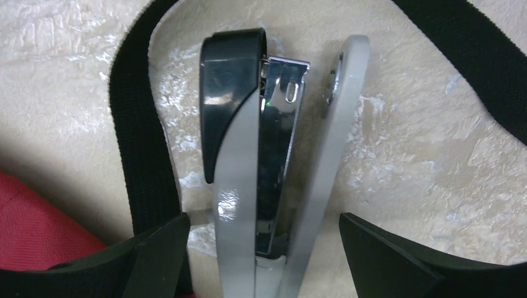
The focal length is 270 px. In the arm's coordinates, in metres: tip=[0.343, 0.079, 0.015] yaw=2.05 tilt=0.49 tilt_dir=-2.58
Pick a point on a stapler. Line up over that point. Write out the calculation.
Stapler: pixel (251, 81)
Spot straight below the gripper: (264, 218)
Offset right in the picture ≈ -0.002 m
Offset up in the picture ≈ 0.072 m
Picture right, in the arm's axes = (cos(yaw), sin(yaw)) = (cos(2.05), sin(2.05)) = (-0.461, 0.887)
Picture up, in the arm's axes = (-sin(yaw), cos(yaw)) = (-0.887, -0.461)
Move = offset right · picture right + offset up · picture up = -0.002 · (-0.461, 0.887) + 0.072 · (-0.887, -0.461) = (-0.063, -0.035) m
Goal = tip + move = (0.343, 0.079) + (-0.063, -0.035) = (0.280, 0.044) m
Distance to move = √((-0.063)² + (-0.035)²) = 0.072 m
Lined up to begin with (within 0.02 m)? 0.072 ≥ 0.02, so no
